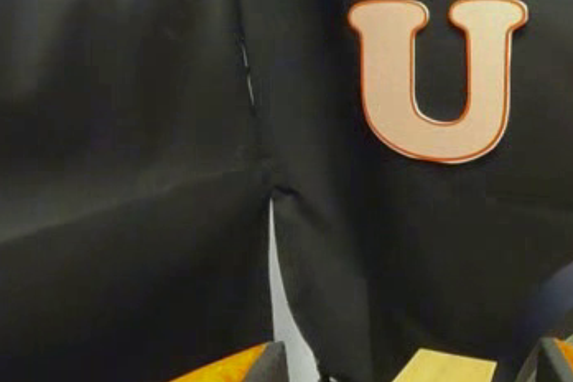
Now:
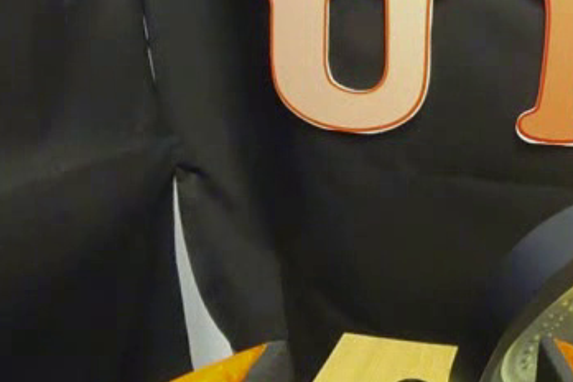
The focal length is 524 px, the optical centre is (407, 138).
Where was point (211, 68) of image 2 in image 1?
[307, 97]
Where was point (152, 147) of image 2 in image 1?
[250, 169]
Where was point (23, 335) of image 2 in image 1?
[116, 335]
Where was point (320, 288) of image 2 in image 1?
[403, 307]
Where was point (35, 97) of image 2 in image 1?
[139, 124]
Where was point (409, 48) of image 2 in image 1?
[489, 83]
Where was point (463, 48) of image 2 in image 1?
[541, 83]
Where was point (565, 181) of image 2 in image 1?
out of view
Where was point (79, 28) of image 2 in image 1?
[181, 60]
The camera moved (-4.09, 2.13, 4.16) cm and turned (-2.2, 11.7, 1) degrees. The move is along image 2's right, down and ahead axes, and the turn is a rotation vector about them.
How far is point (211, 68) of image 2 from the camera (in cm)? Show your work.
In image 1: (307, 97)
Lens distortion: too large to triangulate
Depth ≈ 91.0 cm
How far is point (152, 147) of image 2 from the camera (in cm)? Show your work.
In image 1: (250, 169)
Lens distortion: too large to triangulate
Depth ≈ 88.2 cm
